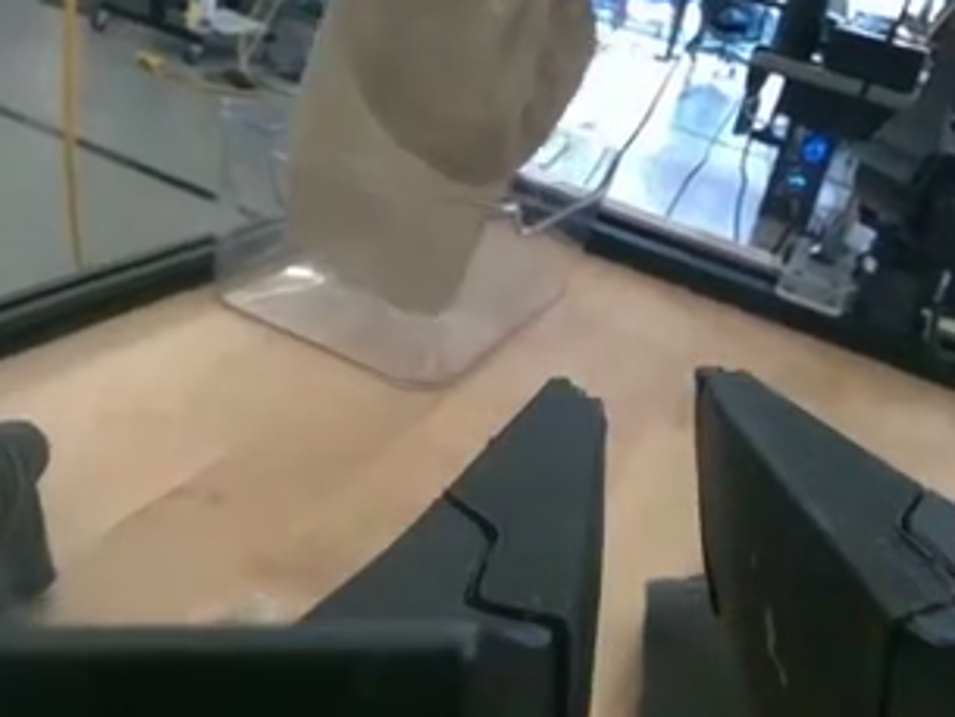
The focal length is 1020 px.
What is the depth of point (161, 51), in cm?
462.1
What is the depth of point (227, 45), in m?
4.815
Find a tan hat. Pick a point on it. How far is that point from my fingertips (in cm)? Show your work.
Where the fingertips would meet: pixel (640, 398), depth ≈ 11.0 cm
Tan hat: pixel (458, 20), depth ≈ 49.6 cm
Forward = object depth − fingertip depth = 49.6 − 11.0 = 38.6 cm
Right of the fingertips ≈ -5.3 cm
Down from the fingertips ≈ -11.7 cm
Total distance = √(forward² + right² + down²) = √(38.6² + (-5.3)² + (-11.7)²) = 40.7 cm
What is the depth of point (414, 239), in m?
0.517
